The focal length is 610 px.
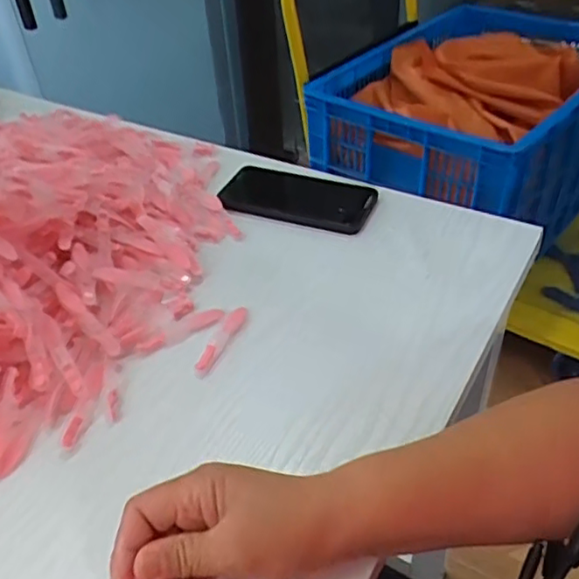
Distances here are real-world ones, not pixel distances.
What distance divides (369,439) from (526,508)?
0.12 metres

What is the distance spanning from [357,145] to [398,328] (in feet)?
2.58

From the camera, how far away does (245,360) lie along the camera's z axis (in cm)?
47.7

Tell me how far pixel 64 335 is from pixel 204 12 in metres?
1.69

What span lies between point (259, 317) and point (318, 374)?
9.0 cm

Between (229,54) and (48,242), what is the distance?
161.0cm

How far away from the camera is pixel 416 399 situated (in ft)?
1.47

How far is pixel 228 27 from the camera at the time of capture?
195.0cm

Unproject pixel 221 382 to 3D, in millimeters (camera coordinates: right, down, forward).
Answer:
(-51, 70, 465)

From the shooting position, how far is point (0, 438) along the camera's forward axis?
426 mm

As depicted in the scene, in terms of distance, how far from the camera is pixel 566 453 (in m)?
0.34

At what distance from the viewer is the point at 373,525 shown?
0.32 meters

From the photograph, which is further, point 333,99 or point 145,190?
point 333,99

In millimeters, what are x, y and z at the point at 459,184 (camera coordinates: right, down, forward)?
(292, -181, 1055)

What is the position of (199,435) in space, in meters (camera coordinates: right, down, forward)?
(-0.064, 0.104, 0.438)

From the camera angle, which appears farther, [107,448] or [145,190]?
[145,190]

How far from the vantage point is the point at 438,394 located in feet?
1.47

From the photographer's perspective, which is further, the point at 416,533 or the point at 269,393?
the point at 269,393

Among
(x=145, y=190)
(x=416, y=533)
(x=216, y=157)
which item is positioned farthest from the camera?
(x=216, y=157)

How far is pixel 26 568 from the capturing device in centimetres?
36.9

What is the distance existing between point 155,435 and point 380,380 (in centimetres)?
16.7

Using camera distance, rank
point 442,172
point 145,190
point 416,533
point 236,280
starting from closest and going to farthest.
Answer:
point 416,533 → point 236,280 → point 145,190 → point 442,172

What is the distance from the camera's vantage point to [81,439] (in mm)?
438
